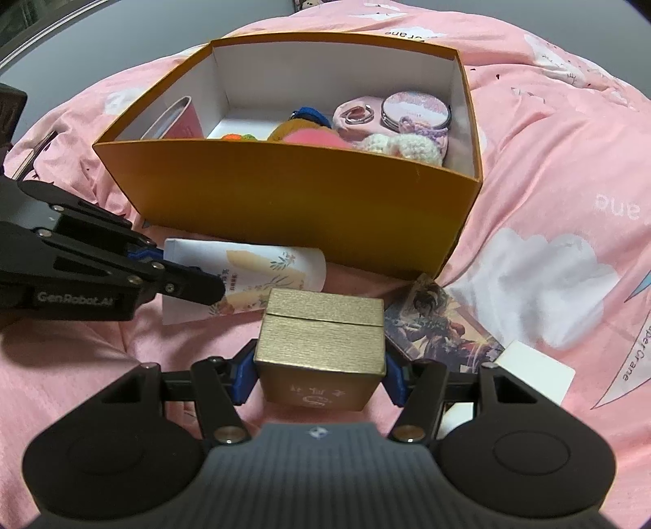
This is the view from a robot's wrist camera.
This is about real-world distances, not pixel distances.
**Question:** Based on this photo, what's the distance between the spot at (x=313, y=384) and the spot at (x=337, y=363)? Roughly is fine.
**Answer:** 17 mm

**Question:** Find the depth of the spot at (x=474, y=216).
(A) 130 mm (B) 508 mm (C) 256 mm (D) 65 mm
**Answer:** C

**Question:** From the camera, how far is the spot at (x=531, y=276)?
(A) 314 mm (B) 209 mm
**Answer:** B

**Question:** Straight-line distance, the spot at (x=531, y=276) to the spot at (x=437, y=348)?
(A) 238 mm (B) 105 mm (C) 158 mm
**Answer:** B

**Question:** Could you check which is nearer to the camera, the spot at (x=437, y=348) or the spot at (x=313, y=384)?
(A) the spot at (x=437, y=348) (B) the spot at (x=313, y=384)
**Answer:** B

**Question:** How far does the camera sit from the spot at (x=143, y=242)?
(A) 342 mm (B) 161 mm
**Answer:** B

